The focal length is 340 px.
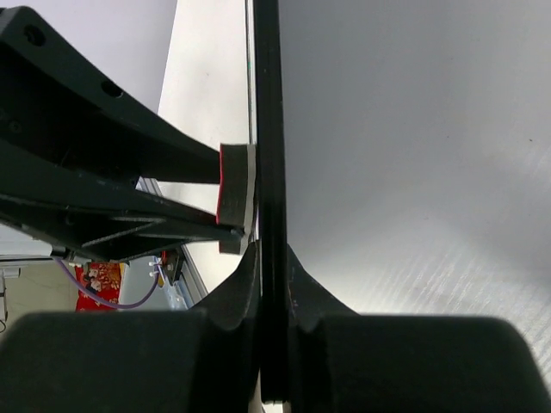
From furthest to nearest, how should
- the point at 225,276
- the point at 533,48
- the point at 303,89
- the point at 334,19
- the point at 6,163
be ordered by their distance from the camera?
the point at 225,276 → the point at 303,89 → the point at 334,19 → the point at 533,48 → the point at 6,163

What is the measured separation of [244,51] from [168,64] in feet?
1.18

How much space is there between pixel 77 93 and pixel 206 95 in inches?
14.78

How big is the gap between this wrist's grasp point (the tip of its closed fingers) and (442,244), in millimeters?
104

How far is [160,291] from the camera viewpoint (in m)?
0.64

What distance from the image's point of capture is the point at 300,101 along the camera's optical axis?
0.31m

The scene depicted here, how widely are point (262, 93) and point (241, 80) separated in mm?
333

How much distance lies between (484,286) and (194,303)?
0.42 m

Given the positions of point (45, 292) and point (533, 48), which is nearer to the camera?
point (533, 48)

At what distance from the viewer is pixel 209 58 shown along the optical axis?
0.50 metres

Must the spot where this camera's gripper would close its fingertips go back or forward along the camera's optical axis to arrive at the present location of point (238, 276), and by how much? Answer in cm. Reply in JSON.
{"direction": "back", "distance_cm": 4.6}

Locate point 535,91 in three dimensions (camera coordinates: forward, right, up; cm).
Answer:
(15.5, 12.1, 5.6)

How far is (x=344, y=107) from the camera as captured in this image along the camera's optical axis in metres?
0.26

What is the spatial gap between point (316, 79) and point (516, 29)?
153mm

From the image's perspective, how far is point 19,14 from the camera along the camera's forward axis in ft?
0.43

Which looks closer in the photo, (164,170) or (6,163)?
(6,163)

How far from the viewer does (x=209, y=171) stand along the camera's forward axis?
0.18m

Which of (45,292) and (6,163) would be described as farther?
(45,292)

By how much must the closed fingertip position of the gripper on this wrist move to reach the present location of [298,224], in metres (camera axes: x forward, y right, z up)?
(0.153, 0.021, 0.006)

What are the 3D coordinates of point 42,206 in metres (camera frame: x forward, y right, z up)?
(0.145, -0.102, 0.002)

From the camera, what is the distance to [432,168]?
197 millimetres

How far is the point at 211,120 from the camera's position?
18.95 inches

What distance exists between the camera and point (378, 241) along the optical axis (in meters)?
0.23

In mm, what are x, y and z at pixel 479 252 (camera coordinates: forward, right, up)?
(173, 105, -22)

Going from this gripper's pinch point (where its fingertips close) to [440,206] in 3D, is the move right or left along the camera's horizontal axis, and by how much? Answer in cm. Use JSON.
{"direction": "right", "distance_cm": 9.5}

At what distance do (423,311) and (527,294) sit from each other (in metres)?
0.06

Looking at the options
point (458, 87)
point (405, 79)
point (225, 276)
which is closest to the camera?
point (458, 87)
